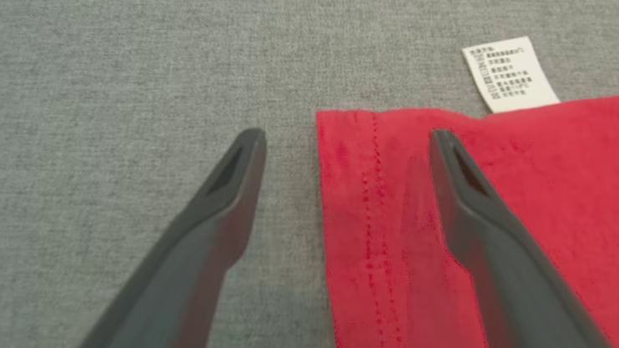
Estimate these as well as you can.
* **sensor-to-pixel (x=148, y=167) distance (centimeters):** 12.7
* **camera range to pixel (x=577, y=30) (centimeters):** 14.0
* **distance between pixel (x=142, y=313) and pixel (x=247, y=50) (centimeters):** 9.6
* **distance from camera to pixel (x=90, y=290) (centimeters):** 11.8
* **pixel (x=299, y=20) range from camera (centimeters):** 14.2
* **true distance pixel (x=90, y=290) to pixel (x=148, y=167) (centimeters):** 3.6
